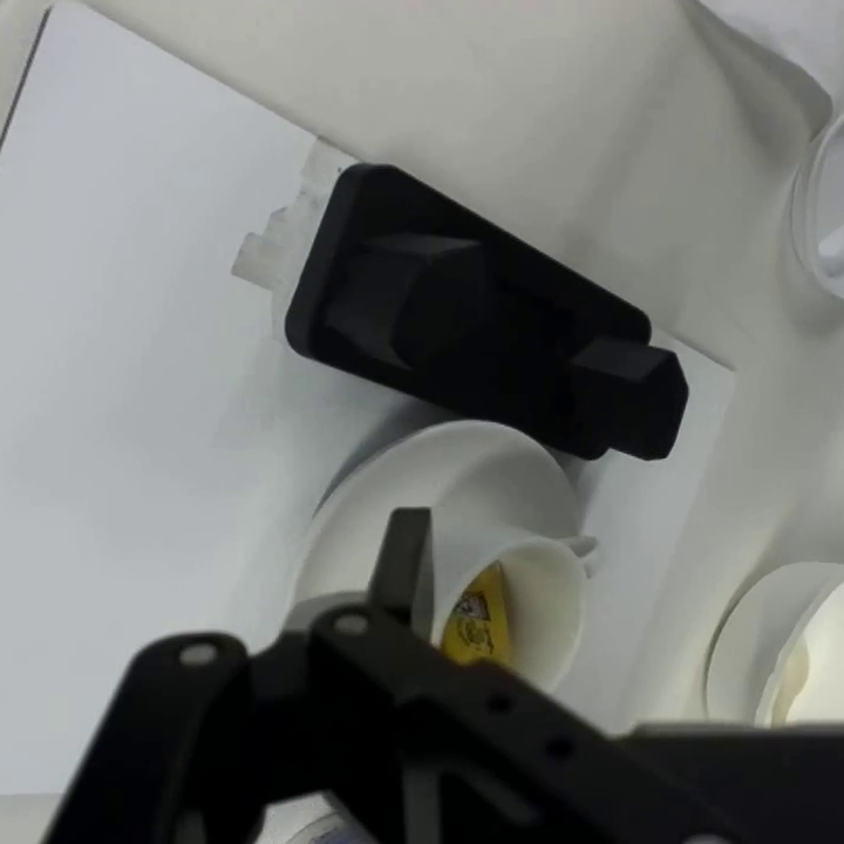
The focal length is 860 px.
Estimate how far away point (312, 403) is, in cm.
26.5
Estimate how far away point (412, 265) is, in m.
0.22
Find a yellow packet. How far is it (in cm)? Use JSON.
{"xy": [477, 616], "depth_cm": 27.9}
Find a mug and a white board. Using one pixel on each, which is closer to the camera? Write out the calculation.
Mug: pixel (551, 608), depth ≈ 28.3 cm
White board: pixel (79, 447), depth ≈ 22.7 cm
Depths: 22.7 < 28.3
Closer: white board
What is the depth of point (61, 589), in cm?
23.3
